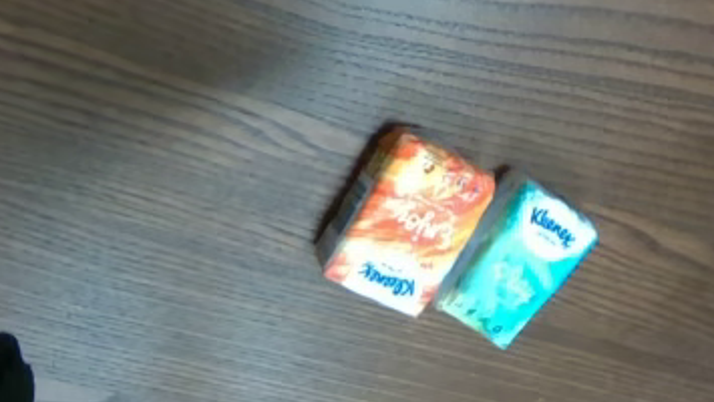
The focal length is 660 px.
distance camera to the spot at column 129, row 181 = 286 millimetres
camera depth of the spot at column 192, row 147 = 285 millimetres
the spot at column 61, row 304 camera range = 303 millimetres
measured depth of the spot at column 268, row 53 = 275 millimetres
camera range to the spot at column 361, row 236 = 288 millimetres
